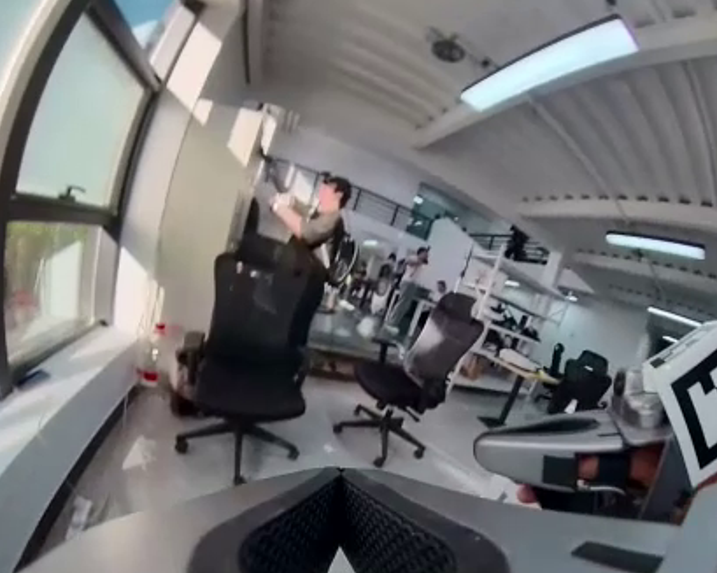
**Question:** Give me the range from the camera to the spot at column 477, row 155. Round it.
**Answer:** Depth: 2.8m.

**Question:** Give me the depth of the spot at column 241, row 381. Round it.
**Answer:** The depth is 1.1m.

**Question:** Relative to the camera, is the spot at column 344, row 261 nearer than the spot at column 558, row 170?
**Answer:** yes

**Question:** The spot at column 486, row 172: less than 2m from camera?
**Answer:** no

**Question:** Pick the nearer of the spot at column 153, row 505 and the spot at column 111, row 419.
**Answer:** The spot at column 153, row 505 is nearer the lens.

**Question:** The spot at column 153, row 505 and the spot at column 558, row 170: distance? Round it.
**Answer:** Somewhere around 4.0m.

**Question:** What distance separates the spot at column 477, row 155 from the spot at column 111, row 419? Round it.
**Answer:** That's roughly 3.9m.

